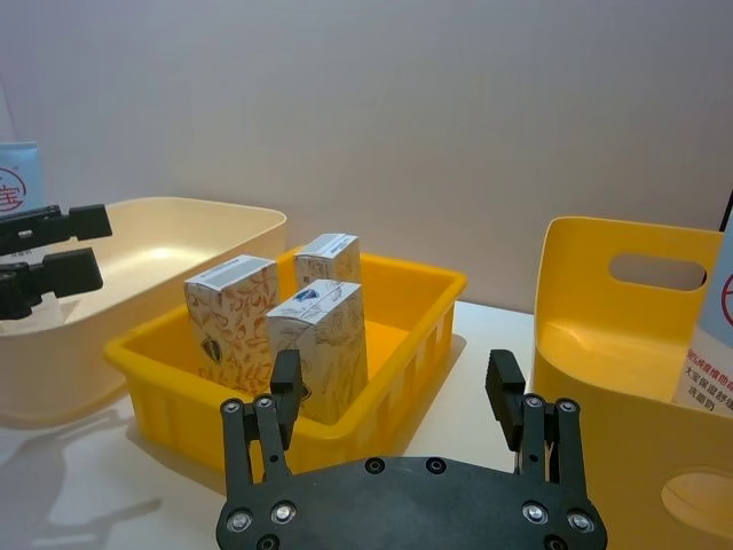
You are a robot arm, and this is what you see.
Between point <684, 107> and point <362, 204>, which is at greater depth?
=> Point <362, 204>.
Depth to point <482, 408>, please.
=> 35.2 centimetres.
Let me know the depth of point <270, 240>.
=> 50.5 centimetres.
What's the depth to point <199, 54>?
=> 54.5 centimetres.
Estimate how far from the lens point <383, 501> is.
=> 11.0 centimetres.
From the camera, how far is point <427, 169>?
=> 48.7 centimetres.
